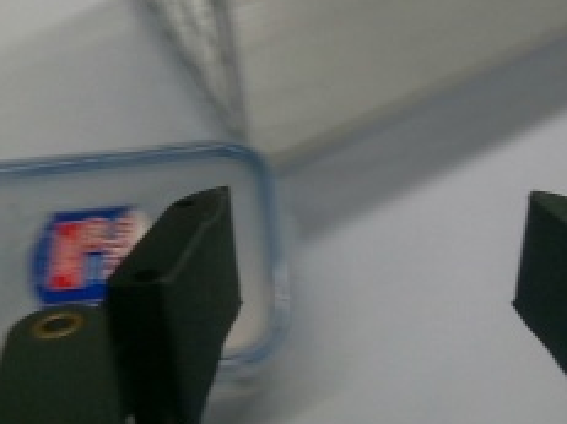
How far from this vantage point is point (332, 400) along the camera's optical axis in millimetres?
200

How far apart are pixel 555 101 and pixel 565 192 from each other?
2.38 inches

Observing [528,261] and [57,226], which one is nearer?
[528,261]

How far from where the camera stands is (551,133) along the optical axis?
26.7 centimetres

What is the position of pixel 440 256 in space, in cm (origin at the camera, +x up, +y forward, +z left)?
(-2.0, 23.2, -7.1)

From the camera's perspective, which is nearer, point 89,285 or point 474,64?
point 89,285

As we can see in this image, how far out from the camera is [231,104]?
0.267 metres

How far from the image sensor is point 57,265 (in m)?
0.228

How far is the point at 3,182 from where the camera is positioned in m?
0.256

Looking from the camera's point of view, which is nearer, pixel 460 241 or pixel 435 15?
pixel 460 241

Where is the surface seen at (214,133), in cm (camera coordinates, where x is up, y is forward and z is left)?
(3.9, 27.2, 3.3)

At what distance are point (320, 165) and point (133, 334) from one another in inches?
7.48

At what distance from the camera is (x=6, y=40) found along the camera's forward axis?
0.311 metres

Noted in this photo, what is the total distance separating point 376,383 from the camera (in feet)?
0.666

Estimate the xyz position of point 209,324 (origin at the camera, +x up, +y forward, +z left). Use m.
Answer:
(-0.019, 0.092, 0.012)

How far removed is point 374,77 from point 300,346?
0.154 metres

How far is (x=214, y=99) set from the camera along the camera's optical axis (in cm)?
27.7

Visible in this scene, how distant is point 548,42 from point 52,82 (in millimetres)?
277

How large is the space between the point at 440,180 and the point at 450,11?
124mm

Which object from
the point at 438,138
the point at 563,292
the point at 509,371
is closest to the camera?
the point at 563,292

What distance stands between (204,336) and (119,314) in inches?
0.63

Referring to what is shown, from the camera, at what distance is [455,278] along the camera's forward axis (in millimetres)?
226

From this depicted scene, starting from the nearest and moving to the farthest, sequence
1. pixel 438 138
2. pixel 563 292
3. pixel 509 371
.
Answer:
pixel 563 292, pixel 509 371, pixel 438 138
